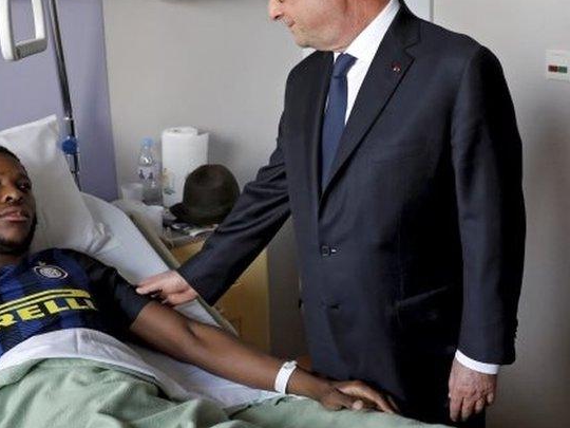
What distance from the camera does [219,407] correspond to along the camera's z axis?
1.89 meters

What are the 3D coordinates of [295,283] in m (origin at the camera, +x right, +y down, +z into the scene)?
(0.04, 0.25, 3.52)

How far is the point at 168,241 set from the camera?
274 cm

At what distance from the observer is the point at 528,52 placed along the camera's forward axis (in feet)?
8.22

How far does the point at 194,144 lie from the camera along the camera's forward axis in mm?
2935

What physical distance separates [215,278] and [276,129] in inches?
50.1

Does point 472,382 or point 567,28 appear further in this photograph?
point 567,28

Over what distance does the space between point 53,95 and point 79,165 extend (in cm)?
22

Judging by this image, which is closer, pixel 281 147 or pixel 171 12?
pixel 281 147

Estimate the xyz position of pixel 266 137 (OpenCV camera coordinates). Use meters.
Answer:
(-0.06, -0.26, 3.33)

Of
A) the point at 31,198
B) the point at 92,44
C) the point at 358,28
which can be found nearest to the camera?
the point at 358,28

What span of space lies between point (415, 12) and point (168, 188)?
2.94ft

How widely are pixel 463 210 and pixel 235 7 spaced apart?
1572mm

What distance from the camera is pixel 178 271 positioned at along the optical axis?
7.26 ft

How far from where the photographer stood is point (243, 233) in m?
2.14

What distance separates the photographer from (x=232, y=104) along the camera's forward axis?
10.5ft

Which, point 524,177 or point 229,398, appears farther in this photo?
point 524,177

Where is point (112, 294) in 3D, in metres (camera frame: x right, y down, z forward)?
(-0.39, 0.18, 2.20)

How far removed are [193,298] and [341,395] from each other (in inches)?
18.5

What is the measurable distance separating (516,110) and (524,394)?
2.71 feet

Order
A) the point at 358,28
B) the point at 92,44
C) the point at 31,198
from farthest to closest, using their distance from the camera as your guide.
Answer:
the point at 92,44 > the point at 31,198 > the point at 358,28

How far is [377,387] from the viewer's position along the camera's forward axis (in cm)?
195

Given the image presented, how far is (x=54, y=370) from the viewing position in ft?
5.92
